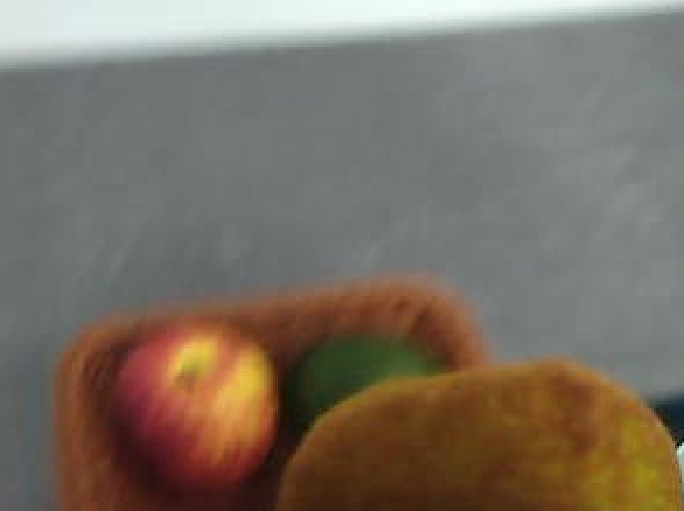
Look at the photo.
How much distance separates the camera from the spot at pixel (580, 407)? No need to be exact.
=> About 11 cm.
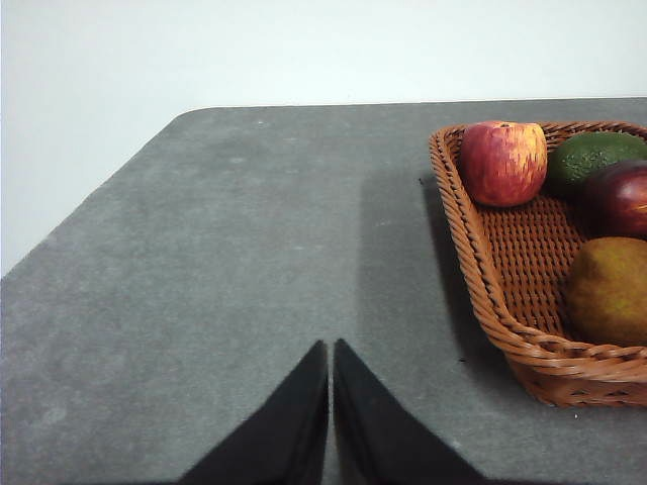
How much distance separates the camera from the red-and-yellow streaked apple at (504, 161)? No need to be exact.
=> About 36 cm.
